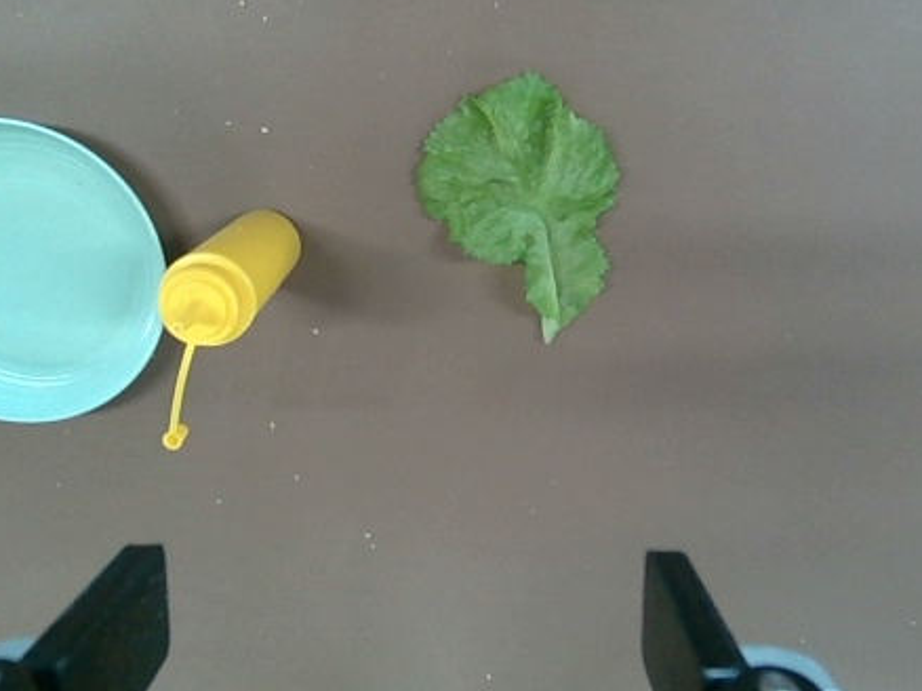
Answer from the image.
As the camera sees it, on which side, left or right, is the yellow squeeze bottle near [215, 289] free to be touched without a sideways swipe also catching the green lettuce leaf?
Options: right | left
left

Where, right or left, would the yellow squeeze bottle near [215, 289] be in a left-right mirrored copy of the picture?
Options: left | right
right

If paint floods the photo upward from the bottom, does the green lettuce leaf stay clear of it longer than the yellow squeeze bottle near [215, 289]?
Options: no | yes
yes

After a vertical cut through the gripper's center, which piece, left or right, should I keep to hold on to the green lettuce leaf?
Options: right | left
right

